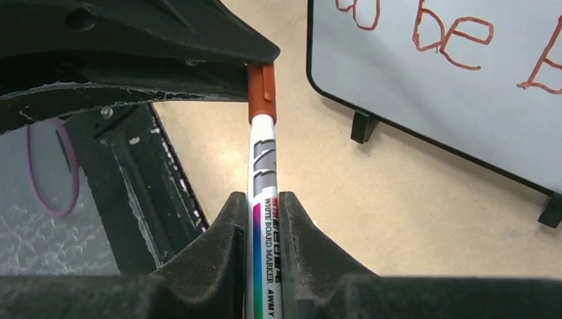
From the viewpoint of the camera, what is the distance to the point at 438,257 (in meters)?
0.355

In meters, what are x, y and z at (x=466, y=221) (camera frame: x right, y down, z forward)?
(0.152, 0.051, 0.353)

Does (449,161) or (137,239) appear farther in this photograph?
(137,239)

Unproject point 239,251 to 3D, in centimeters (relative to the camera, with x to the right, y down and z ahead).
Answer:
(-0.9, 1.9, 9.0)

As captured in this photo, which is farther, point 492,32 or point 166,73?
point 492,32

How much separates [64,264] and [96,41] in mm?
418

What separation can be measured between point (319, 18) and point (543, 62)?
0.529ft

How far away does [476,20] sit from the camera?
0.265 meters

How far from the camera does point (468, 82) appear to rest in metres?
0.295

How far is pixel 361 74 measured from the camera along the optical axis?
349 millimetres

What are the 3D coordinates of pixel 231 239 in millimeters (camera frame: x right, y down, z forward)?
(-11, 18, 96)

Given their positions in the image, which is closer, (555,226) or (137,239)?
(555,226)

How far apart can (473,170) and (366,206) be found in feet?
0.309

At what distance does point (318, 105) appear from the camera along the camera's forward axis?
0.416m

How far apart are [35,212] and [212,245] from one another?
50.6 centimetres

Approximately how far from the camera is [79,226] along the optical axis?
1.579ft

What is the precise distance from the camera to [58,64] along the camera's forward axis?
0.498 ft

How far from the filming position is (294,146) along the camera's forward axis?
1.369ft

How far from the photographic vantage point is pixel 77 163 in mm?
500

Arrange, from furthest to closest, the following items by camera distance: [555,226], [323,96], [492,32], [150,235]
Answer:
[150,235] → [323,96] → [555,226] → [492,32]

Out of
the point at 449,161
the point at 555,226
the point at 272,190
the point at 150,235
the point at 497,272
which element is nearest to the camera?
the point at 272,190

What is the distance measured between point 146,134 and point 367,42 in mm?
273

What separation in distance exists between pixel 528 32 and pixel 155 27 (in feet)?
0.716
